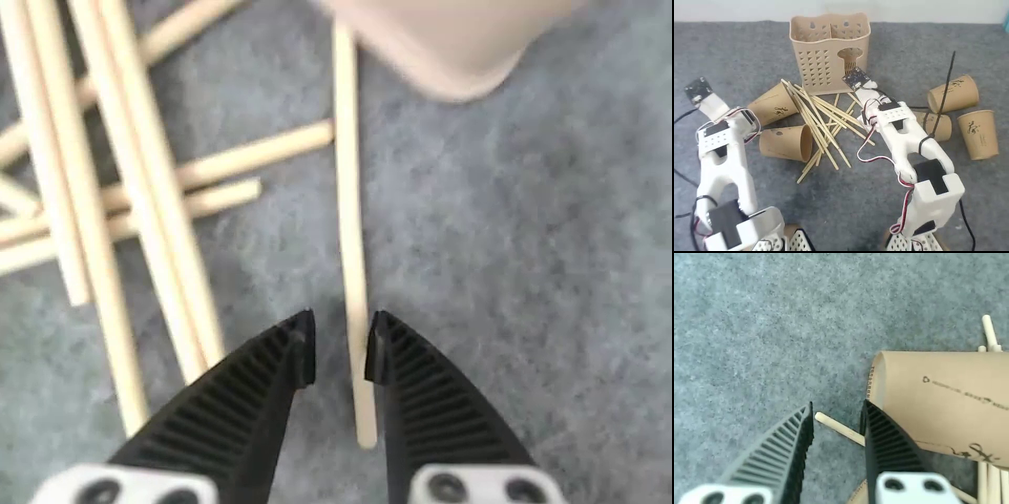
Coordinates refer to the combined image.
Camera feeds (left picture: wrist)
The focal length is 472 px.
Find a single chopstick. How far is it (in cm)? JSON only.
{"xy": [349, 232], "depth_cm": 12.7}
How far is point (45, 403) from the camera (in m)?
0.12
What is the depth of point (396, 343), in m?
0.11
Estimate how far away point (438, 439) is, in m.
0.09
